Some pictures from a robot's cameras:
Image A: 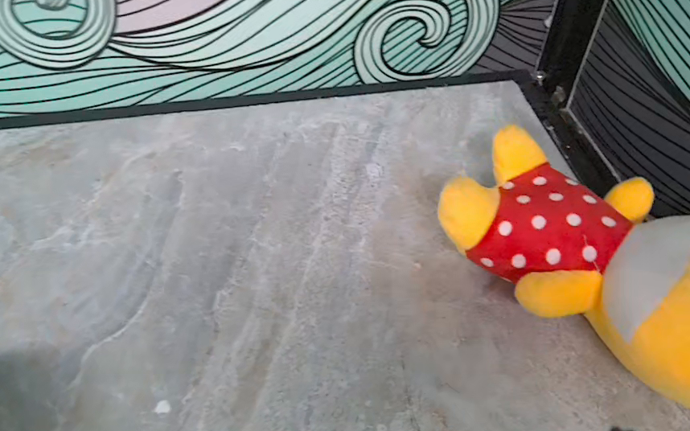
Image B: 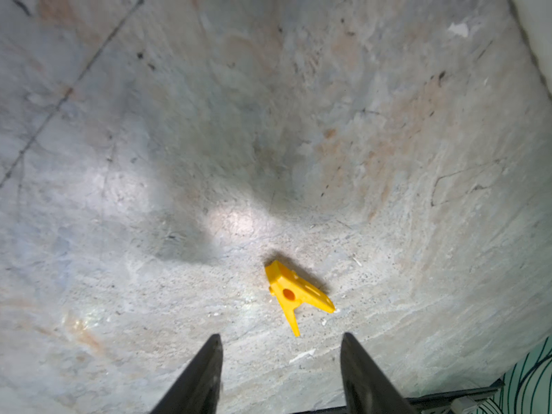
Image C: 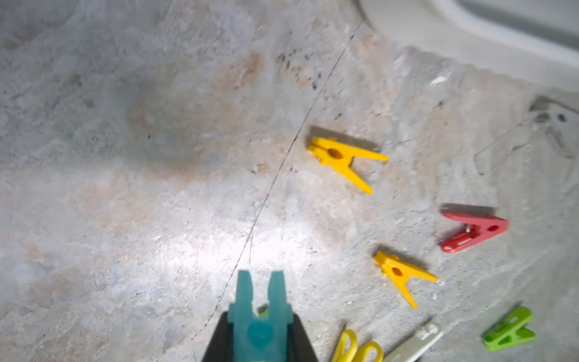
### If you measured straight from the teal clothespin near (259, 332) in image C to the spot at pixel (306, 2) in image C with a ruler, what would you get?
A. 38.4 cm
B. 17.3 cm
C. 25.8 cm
B. 17.3 cm

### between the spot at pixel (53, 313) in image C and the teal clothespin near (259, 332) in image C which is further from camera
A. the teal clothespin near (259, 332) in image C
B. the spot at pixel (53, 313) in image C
B. the spot at pixel (53, 313) in image C

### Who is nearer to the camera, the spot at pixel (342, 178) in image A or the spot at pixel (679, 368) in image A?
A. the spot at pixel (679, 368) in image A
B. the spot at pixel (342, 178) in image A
A. the spot at pixel (679, 368) in image A

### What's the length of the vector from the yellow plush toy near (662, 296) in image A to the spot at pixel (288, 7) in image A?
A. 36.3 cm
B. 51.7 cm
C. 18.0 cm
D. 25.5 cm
A. 36.3 cm

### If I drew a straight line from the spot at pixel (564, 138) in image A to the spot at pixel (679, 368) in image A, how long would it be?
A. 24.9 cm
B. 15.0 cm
A. 24.9 cm

